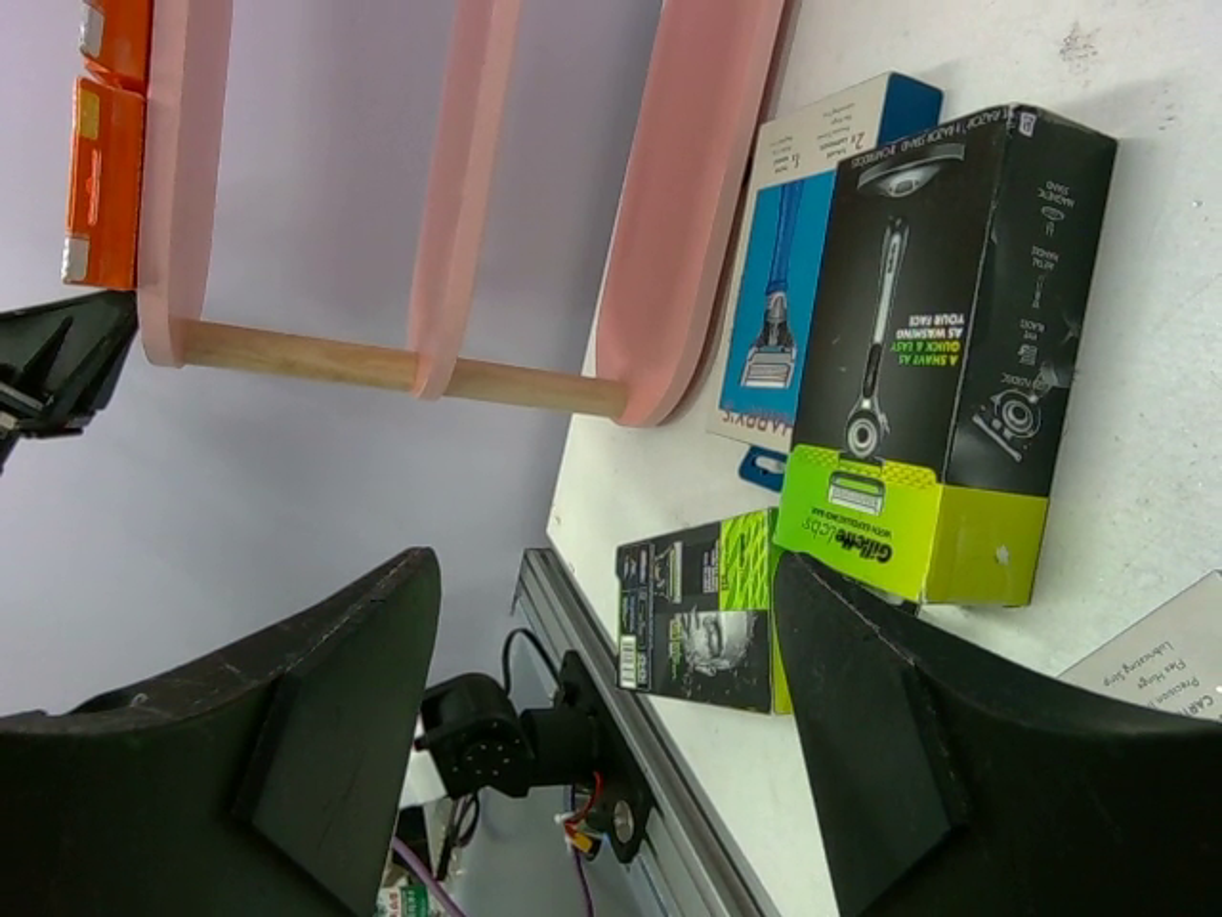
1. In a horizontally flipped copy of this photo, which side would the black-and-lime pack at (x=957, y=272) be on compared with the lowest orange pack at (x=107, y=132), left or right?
left
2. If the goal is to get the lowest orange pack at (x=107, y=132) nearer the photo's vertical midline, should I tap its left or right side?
left
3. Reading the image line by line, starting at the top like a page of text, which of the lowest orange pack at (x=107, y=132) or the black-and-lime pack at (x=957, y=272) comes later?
the black-and-lime pack
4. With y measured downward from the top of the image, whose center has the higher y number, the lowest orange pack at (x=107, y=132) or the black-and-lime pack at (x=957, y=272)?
the black-and-lime pack
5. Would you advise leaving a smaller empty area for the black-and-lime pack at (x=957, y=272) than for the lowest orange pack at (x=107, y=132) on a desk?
no
